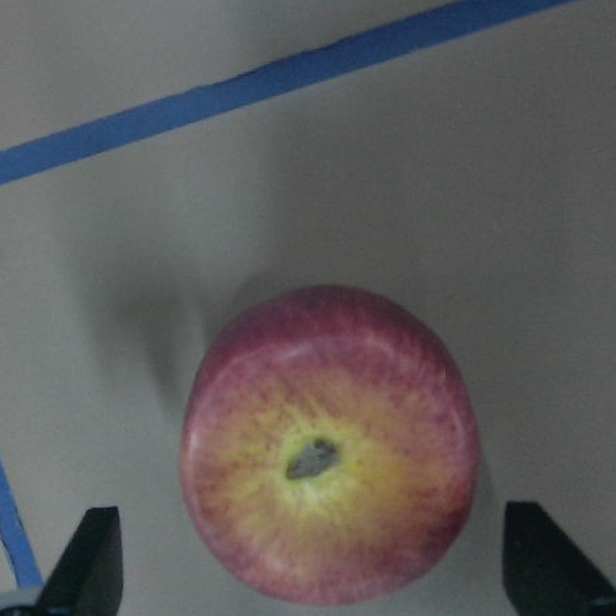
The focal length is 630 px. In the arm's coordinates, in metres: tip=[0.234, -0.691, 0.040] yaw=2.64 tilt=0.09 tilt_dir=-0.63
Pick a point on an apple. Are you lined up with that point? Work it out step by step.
Apple: at (331, 442)
Spot straight below the gripper: (308, 518)
Offset right in the picture ≈ 0.006 m
Offset up in the picture ≈ 0.022 m
Picture right, in the arm's axes = (cos(yaw), sin(yaw)) = (cos(2.64), sin(2.64)) = (-0.877, 0.481)
Picture up, in the arm's axes = (-sin(yaw), cos(yaw)) = (-0.481, -0.877)
Move = offset right * picture right + offset up * picture up = 0.006 * (-0.877, 0.481) + 0.022 * (-0.481, -0.877) = (-0.016, -0.016) m
Goal = tip + move = (0.234, -0.691) + (-0.016, -0.016) = (0.218, -0.707) m
Distance to move = sqrt((-0.016)^2 + (-0.016)^2) = 0.023 m
Lined up (within 0.02 m)? 0.023 >= 0.02, so no
